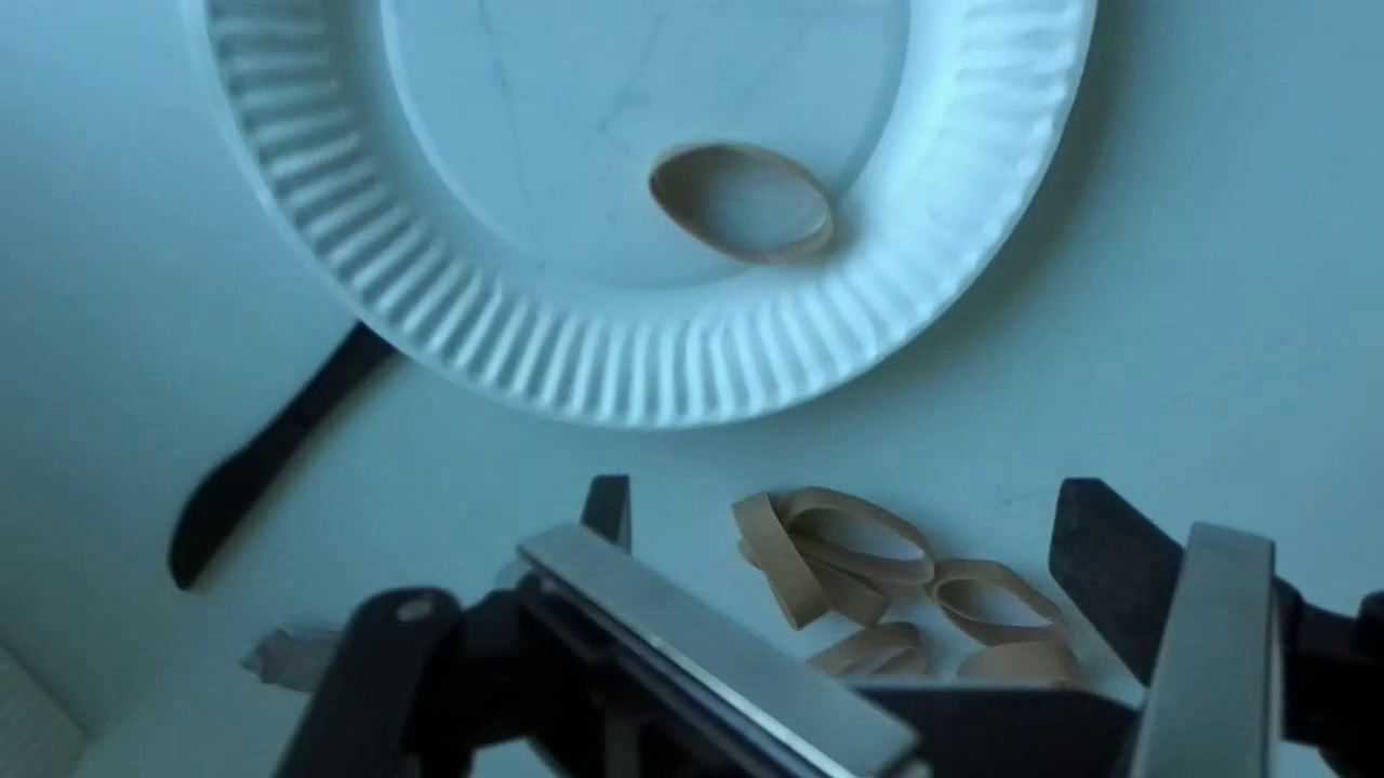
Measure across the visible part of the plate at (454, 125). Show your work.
Real size: about 20.1 cm
Opposite edges: (274, 213), (1020, 213)
Apparent size = 1020 - 274 = 746 px
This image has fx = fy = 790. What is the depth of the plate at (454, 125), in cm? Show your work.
Depth = focal length * real size / apparent size = 790 * 20.1 / 746 = 21.3 cm
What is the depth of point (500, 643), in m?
0.106
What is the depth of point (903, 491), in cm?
27.0
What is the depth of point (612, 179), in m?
0.227
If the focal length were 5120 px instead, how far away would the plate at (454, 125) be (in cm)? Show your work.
Depth = focal length * real size / apparent size = 5120 * 20.1 / 746 = 138.0 cm
